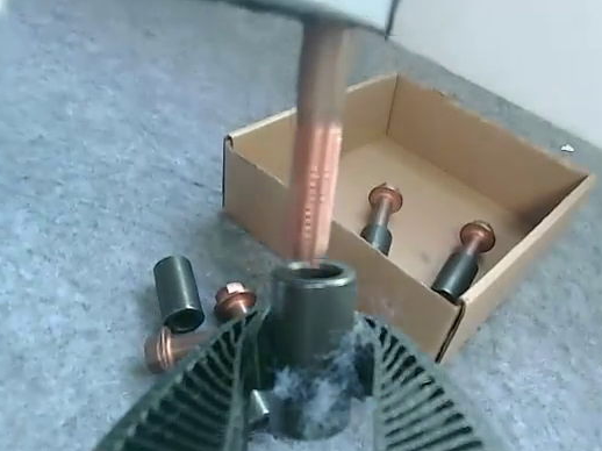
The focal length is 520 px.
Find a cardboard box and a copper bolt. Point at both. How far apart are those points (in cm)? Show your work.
Cardboard box: at (461, 170), depth: about 35.5 cm
Copper bolt: at (234, 298), depth: about 23.8 cm
Difference across the image: about 14.8 cm
Depth difference = 35.5 - 23.8 = 11.7 cm
Total distance = sqrt(difference across the image^2 + depth difference^2) = sqrt(14.8^2 + 11.7^2) = 18.9 cm
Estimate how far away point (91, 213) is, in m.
0.282
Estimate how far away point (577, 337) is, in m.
0.274
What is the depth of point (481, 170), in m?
0.345
